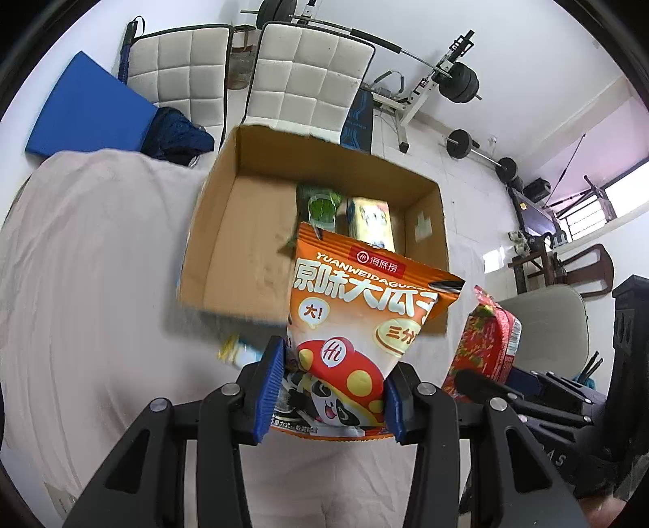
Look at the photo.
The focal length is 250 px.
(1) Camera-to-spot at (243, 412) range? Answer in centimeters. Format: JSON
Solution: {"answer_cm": 6.7}
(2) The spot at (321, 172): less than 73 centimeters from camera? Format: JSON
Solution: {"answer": true}
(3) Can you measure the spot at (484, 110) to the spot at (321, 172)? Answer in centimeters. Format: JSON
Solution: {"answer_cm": 230.8}
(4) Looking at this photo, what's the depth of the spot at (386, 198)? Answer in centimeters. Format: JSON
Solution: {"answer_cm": 43.1}
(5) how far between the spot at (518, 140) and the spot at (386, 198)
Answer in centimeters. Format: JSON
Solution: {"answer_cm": 261.9}
